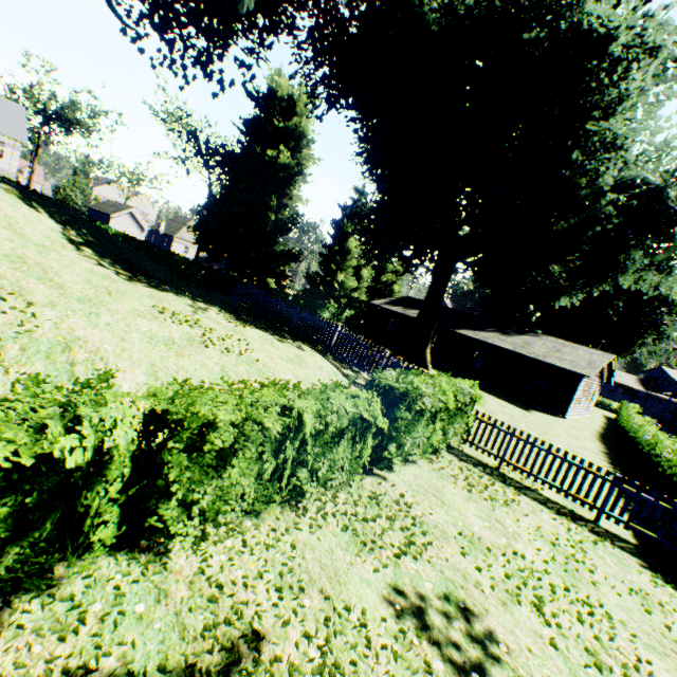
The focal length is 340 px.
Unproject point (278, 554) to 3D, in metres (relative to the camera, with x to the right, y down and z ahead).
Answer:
(-0.77, 2.80, 4.38)

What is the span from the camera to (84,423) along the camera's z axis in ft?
9.52

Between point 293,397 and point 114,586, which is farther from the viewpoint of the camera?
point 293,397

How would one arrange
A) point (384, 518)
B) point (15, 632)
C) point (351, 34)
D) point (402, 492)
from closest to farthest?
point (15, 632) < point (384, 518) < point (402, 492) < point (351, 34)

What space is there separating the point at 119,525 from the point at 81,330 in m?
3.72

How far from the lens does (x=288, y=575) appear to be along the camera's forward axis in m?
4.20

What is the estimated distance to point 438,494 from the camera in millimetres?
7504

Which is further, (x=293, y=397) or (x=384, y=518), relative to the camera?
(x=384, y=518)

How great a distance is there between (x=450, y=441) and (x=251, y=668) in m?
8.52

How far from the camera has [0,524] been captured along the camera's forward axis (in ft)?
8.69

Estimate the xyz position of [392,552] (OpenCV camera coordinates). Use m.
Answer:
(0.84, 3.30, 5.22)

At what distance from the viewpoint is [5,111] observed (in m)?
39.0

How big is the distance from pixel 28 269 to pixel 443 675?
32.5 feet

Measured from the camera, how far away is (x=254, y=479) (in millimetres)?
4723

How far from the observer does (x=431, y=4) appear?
1562 centimetres

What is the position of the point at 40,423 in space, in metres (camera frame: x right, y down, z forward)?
(-2.55, 0.73, 2.89)

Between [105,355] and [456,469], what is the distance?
8665mm

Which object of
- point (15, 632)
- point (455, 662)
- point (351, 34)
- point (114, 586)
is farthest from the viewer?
point (351, 34)

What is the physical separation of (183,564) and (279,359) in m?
6.63

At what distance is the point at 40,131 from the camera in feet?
166

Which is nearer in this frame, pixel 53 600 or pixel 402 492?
pixel 53 600

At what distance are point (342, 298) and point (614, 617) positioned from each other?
121ft

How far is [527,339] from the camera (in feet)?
97.7
